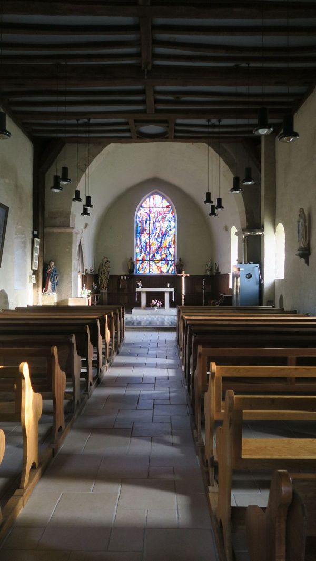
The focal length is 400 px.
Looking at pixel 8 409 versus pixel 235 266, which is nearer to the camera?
pixel 8 409

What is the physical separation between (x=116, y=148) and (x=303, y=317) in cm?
1033

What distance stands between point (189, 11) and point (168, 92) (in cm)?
307

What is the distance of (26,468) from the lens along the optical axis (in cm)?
256

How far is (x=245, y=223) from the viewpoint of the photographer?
41.0 ft

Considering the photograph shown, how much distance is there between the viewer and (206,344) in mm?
4230

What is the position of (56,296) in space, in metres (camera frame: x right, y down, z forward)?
(-3.23, 0.49, 12.82)

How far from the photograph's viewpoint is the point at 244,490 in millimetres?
2613

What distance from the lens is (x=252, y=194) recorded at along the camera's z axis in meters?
12.6

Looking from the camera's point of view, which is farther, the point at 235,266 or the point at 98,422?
the point at 235,266

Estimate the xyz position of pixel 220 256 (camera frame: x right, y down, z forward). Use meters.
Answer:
(2.80, -1.09, 17.95)

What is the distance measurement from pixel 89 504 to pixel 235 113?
386 inches

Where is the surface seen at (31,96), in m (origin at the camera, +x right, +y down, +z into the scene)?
(-2.86, -4.18, 9.16)

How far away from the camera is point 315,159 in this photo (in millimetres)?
8023

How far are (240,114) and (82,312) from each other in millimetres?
6450

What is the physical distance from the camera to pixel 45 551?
2021mm

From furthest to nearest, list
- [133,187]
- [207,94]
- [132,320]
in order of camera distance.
[133,187], [132,320], [207,94]

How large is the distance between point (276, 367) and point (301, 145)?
24.6ft

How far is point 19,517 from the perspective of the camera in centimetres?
232

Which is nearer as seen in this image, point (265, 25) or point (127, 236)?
point (265, 25)

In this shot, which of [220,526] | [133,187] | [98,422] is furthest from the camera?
[133,187]

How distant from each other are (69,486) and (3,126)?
559 centimetres

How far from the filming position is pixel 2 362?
3.84 m
